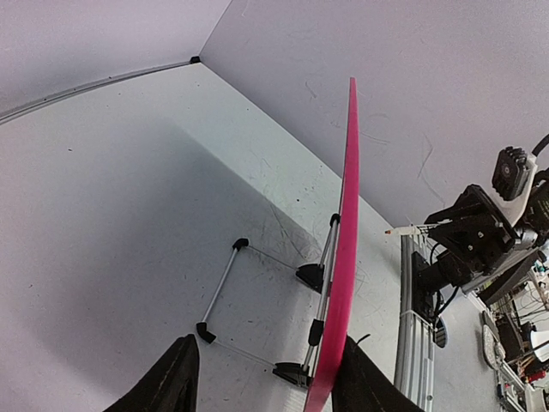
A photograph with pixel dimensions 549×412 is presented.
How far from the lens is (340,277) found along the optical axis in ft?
0.28

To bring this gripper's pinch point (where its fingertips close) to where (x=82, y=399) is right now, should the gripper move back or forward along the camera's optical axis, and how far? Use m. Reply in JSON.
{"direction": "forward", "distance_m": 0.085}

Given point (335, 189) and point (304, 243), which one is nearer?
point (304, 243)

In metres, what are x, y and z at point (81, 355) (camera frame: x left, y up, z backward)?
(0.169, -0.141, -0.203)

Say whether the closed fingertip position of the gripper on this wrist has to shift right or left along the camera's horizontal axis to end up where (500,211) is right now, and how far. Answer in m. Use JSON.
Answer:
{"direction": "right", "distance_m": 0.271}

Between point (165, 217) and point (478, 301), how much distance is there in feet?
3.34

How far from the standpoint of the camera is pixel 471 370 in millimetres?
530

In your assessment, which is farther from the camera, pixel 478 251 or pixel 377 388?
pixel 478 251

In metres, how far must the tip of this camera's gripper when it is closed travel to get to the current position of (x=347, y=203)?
0.06

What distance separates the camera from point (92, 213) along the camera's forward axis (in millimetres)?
297

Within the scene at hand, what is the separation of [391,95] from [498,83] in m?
0.28

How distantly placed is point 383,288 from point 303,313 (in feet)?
0.76

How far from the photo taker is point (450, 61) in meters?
0.52

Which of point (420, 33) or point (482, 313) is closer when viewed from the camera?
point (420, 33)

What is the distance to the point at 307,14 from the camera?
0.58 m

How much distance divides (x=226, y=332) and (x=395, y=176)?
58.0 centimetres

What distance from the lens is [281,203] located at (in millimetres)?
513

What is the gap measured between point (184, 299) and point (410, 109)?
0.62m

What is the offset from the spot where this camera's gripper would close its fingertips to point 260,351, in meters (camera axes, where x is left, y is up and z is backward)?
(0.008, -0.126, -0.221)

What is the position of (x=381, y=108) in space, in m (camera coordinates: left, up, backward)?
(-0.270, 0.218, -0.635)

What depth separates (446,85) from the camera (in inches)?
21.57

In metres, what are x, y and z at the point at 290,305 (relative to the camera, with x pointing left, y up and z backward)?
(-0.032, -0.144, -0.385)

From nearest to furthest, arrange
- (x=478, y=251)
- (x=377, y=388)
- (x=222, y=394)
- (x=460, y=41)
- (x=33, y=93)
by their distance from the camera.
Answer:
(x=377, y=388)
(x=222, y=394)
(x=478, y=251)
(x=33, y=93)
(x=460, y=41)

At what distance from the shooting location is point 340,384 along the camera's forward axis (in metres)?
0.08

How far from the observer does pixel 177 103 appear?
52.6 cm

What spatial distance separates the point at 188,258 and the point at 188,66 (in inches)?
19.99

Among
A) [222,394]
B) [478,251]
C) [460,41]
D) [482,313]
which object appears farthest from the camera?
[482,313]
